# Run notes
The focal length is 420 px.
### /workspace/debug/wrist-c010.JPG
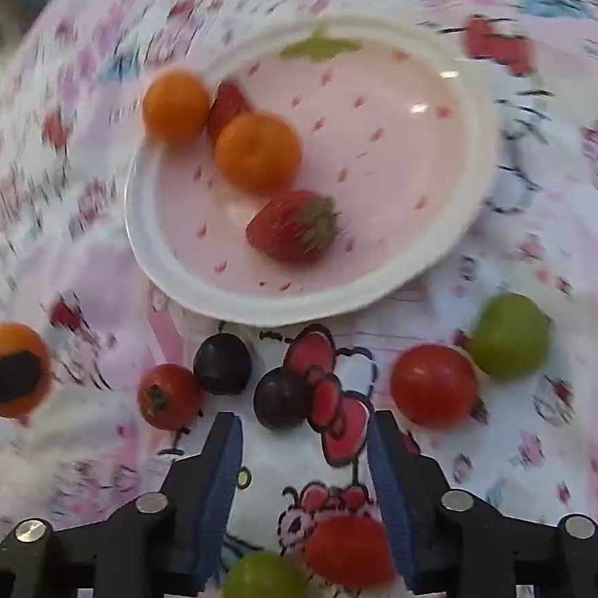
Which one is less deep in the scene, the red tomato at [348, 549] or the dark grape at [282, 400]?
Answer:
Going with the red tomato.
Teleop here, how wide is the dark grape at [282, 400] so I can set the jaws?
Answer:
Maybe 24 millimetres.
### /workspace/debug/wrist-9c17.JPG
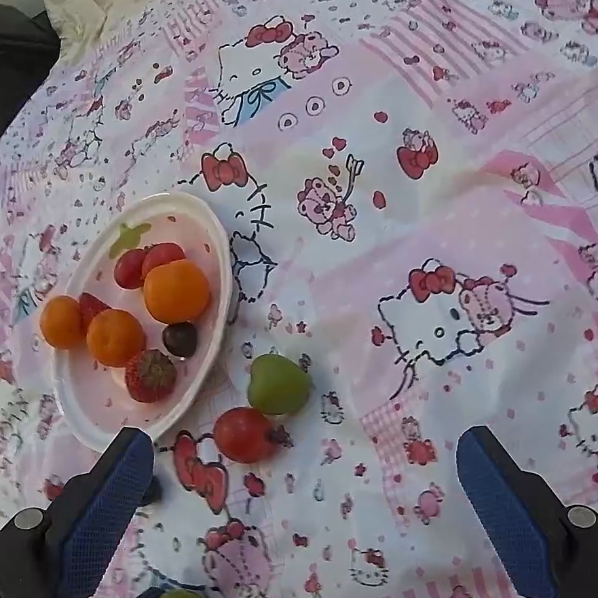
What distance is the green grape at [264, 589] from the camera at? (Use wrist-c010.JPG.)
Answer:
Approximately 128 millimetres.
